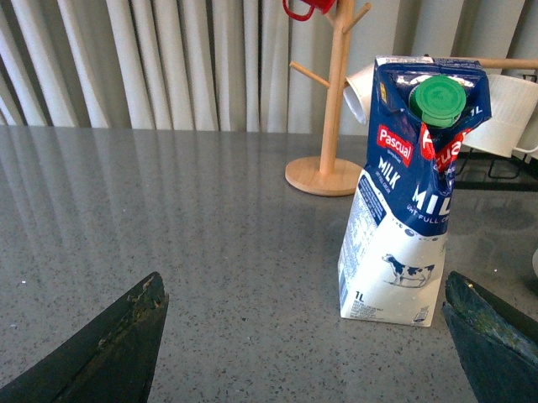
Operator: With 12 o'clock as straight ahead, which is closer to the direction of the cup for a viewer in front of the camera looking back at it: 9 o'clock or 3 o'clock?
Robot: 9 o'clock
Operator: Hit the cup from its right side, as seen in the image: would it move toward the picture's middle?
Robot: Yes
Operator: If someone blew on the green cap at pixel <438, 98> from the side facing the middle of the photo, which way would it drift in the image, left or right?
Robot: Right
